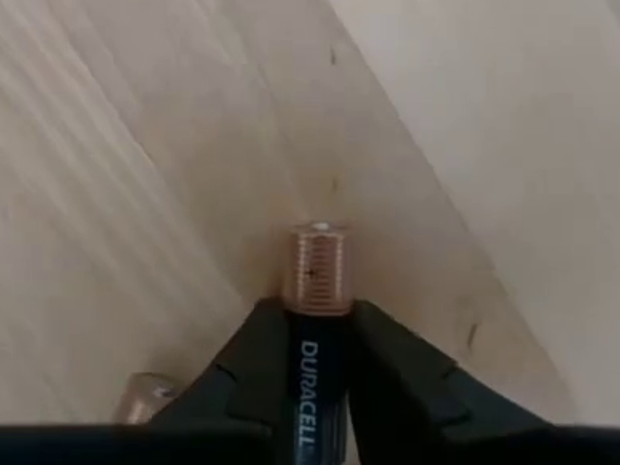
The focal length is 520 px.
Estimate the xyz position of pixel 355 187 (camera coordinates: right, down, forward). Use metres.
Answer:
(0.009, -0.009, 0.100)

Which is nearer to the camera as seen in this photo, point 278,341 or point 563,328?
point 278,341

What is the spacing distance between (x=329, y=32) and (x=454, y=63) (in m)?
0.02

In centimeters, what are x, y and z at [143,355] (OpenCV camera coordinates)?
(-3.3, 2.5, 10.1)

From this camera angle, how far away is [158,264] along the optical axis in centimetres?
9.9

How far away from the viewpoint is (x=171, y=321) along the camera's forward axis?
101 mm

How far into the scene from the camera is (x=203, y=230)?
0.10 meters

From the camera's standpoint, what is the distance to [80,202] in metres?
0.10

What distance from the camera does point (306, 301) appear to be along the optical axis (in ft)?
0.30

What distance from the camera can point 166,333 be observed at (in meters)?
0.10

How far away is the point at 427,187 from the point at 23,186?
77mm

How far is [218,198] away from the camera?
0.322ft

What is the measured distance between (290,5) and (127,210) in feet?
0.16

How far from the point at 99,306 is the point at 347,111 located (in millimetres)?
61

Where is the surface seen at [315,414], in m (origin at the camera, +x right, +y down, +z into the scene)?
(0.001, 0.032, 0.092)

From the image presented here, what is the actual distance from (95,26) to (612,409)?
0.13 meters

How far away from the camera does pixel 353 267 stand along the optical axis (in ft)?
0.34

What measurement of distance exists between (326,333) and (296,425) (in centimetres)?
1.7

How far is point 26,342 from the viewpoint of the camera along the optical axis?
0.325 ft
